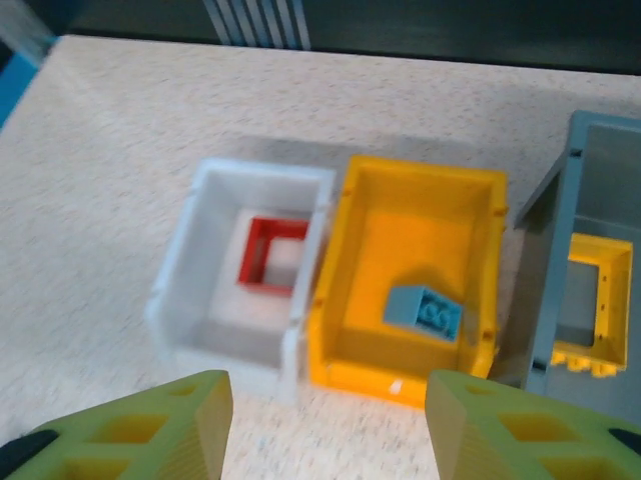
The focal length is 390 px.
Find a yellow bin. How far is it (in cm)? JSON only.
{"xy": [415, 224], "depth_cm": 36.3}
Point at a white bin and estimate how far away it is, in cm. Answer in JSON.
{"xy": [207, 322], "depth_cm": 36.4}
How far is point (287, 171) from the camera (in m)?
0.318
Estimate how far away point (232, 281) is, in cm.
37.5
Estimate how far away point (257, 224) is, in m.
0.353
